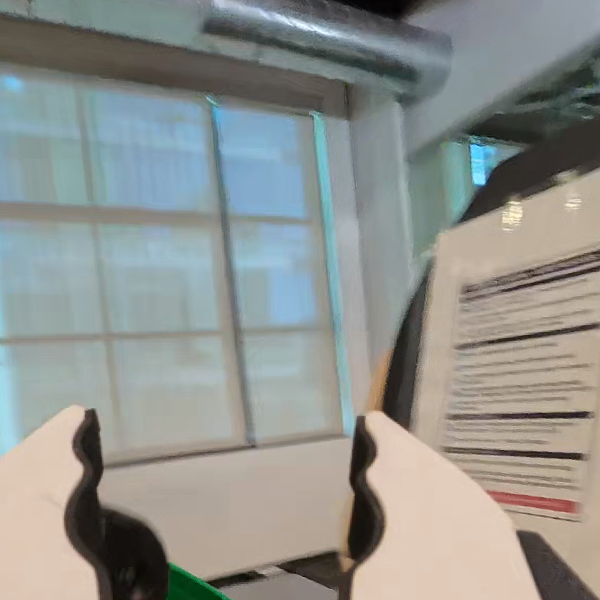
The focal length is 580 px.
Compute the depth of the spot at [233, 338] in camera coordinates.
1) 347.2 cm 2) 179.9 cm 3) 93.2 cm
1
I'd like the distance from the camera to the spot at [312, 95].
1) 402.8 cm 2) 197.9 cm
1
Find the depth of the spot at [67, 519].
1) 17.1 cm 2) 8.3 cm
2
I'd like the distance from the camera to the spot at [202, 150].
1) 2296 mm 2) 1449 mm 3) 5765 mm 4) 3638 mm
4
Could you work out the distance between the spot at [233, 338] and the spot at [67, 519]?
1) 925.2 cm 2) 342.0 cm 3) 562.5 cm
2
